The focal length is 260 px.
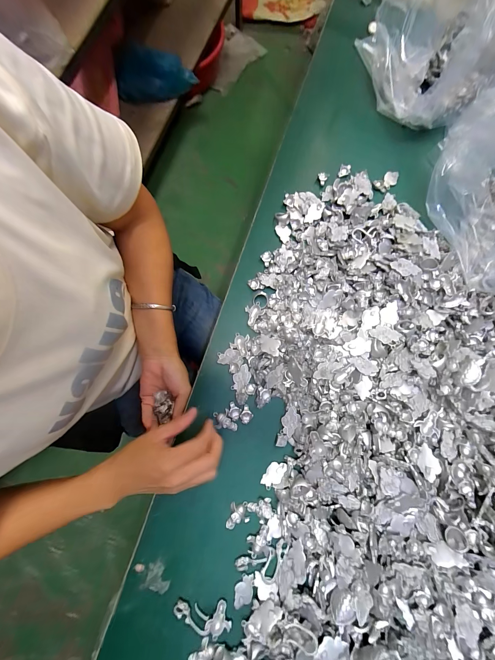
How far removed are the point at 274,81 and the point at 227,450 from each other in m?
1.717

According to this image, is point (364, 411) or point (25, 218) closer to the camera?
point (25, 218)

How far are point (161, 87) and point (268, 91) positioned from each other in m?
0.620

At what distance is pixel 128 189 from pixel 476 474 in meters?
0.492

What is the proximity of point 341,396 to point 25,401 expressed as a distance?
32.9cm

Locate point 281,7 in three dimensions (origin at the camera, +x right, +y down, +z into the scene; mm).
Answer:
(165, -1546, 1260)

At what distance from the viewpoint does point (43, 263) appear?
193mm

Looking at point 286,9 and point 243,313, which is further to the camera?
point 286,9

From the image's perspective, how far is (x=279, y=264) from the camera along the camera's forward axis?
392 millimetres

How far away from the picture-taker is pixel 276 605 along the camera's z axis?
1.010 ft

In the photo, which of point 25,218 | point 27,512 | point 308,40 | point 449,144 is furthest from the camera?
point 308,40

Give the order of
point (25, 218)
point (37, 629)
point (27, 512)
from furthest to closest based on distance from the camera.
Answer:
1. point (37, 629)
2. point (27, 512)
3. point (25, 218)

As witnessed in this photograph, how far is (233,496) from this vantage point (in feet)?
1.119

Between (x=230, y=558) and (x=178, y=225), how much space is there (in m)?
1.152

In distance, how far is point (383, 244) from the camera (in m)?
0.379

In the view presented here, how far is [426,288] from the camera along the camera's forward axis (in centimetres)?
35.6

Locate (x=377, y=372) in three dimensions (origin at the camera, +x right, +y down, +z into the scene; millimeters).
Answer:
(167, 54, 338)

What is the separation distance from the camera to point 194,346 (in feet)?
1.675

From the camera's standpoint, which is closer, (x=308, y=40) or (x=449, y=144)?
(x=449, y=144)

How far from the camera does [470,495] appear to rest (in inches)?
11.59

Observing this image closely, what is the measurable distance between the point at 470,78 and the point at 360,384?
539 millimetres

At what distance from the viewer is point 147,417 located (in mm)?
363

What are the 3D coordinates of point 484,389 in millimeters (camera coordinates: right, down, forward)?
(278, 70, 308)
